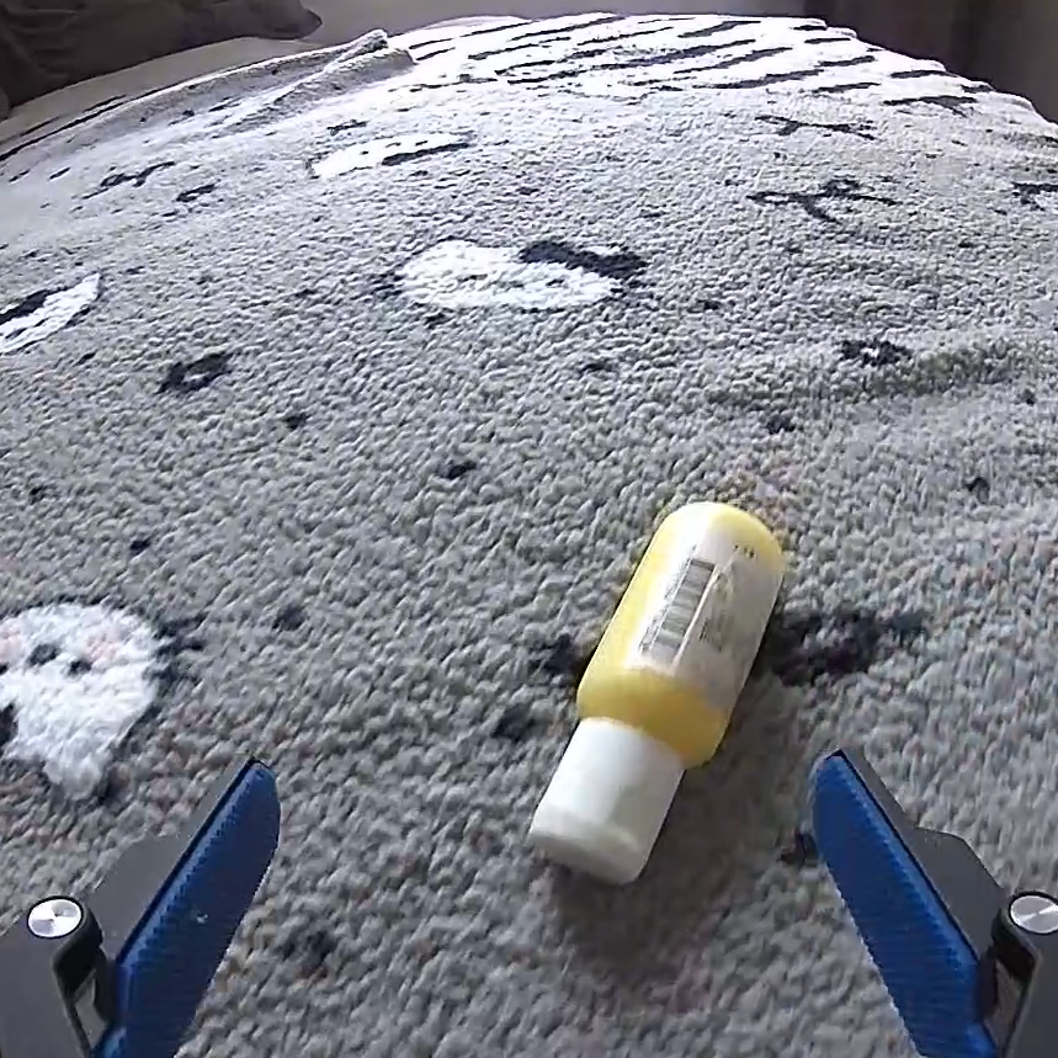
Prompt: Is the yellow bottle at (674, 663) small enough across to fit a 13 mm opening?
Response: No

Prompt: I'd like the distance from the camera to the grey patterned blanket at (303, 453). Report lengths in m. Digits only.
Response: 0.226

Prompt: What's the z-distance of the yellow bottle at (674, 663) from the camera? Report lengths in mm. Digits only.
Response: 143

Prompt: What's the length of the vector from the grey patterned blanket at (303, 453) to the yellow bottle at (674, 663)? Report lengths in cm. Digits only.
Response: 14.0

